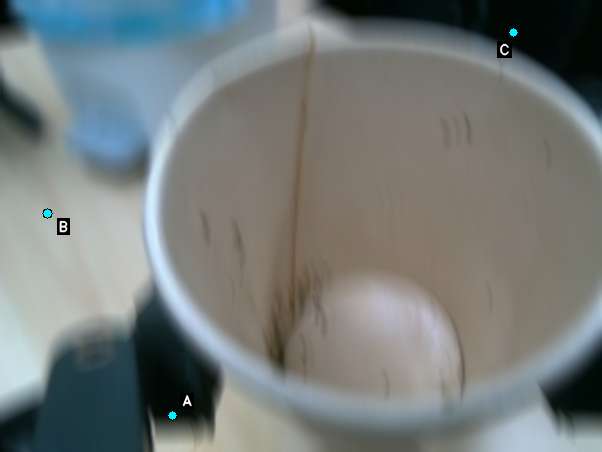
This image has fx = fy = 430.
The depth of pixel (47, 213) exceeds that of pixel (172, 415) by 26.7 cm.
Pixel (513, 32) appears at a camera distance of 185.1 cm.
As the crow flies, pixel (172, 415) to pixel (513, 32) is 223.0 cm.
